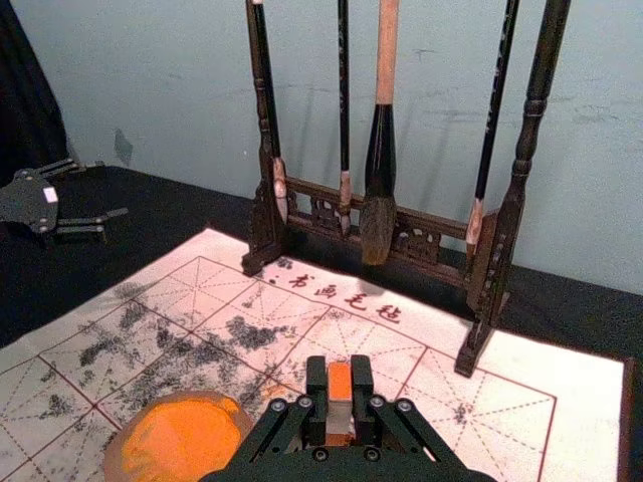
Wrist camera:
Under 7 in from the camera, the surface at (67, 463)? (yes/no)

No

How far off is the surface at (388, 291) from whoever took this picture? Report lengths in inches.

The depth is 16.1 in.

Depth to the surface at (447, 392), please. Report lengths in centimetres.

Looks like 30.4 cm.

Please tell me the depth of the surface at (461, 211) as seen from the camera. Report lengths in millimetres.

The surface at (461, 211) sits about 449 mm away.

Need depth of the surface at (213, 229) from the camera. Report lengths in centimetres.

Roughly 55.3 cm.

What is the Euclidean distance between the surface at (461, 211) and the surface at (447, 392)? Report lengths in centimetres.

Close to 21.8 cm.

